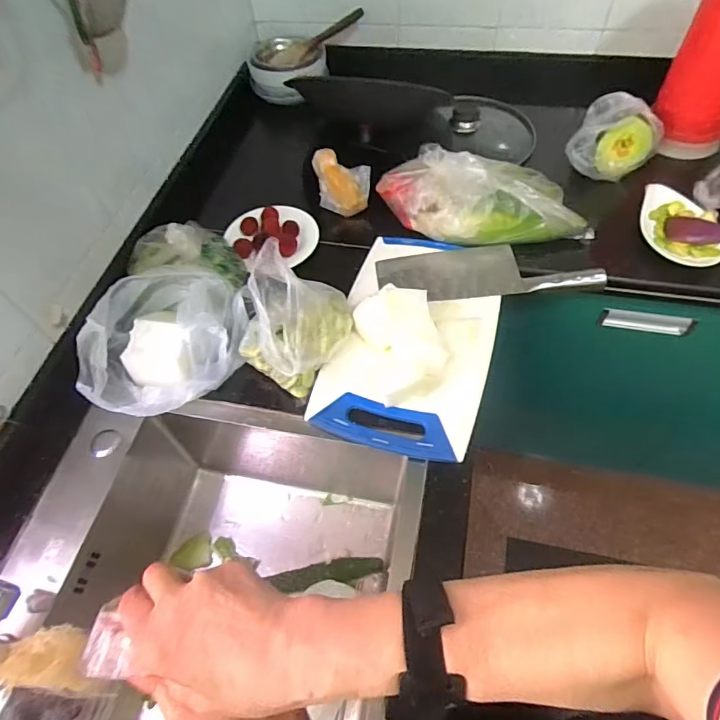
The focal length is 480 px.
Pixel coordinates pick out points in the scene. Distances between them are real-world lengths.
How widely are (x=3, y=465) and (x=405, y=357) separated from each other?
0.501m

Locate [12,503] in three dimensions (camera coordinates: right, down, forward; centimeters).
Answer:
(-41.8, 17.2, 57.7)

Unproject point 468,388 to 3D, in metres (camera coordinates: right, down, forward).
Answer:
(0.139, 0.036, 0.611)

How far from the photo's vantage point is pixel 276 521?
2.437 feet

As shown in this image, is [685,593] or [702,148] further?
[702,148]

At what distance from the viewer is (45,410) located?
24.78 inches

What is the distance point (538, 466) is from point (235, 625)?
120.2 cm

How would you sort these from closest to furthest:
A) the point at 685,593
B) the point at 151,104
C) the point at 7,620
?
the point at 685,593
the point at 7,620
the point at 151,104

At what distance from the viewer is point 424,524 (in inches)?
21.19

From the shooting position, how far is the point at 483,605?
266 millimetres

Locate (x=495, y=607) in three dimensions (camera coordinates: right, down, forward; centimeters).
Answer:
(7.4, 13.6, 26.3)

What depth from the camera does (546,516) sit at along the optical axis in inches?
50.74

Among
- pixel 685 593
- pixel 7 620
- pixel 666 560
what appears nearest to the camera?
pixel 685 593

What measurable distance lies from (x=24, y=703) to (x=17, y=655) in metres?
0.066

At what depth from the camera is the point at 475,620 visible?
0.262 m

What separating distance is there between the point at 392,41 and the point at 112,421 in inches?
36.28

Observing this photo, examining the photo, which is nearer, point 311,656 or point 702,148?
point 311,656

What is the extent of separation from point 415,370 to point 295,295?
17.8 centimetres

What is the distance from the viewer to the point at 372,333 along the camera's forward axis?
638 mm

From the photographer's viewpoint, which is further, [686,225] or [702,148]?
[702,148]

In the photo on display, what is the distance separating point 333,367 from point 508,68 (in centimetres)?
80.3

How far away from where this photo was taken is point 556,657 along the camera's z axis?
0.238 meters

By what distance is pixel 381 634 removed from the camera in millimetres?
269
